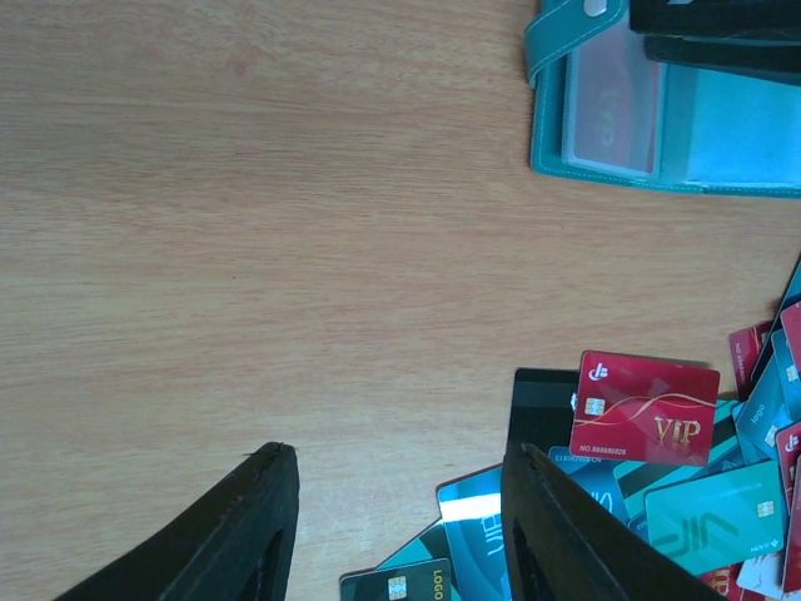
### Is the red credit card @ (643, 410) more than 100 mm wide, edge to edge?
No.

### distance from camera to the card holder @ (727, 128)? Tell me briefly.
Roughly 239 mm from the viewpoint.

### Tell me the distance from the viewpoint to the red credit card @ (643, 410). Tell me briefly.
Close to 259 mm.

